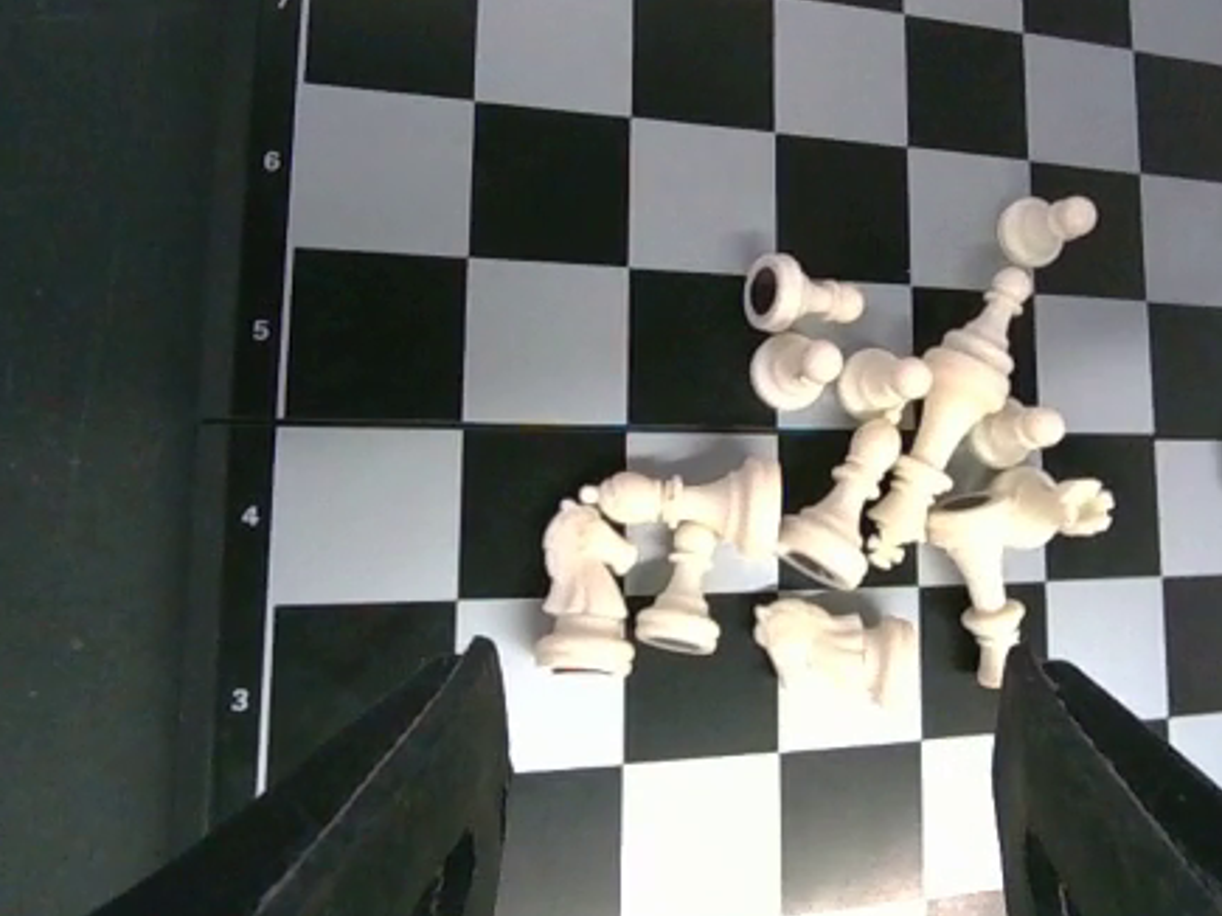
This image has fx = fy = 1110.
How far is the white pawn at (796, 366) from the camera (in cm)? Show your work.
True size ~ 1.5 cm
Endpoints: (796, 335), (796, 408)
Size in the image = 408 - 335 = 73 px
Depth = focal length * true size / size in the image = 1110 * 1.5 / 73 = 22.8 cm
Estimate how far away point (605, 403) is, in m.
0.217
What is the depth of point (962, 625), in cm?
23.5
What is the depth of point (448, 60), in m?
0.216
